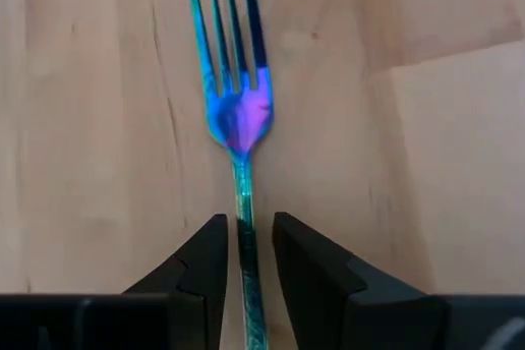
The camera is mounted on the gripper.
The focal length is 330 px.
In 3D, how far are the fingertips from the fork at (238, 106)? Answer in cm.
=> 4.0 centimetres
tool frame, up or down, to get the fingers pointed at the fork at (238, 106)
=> up
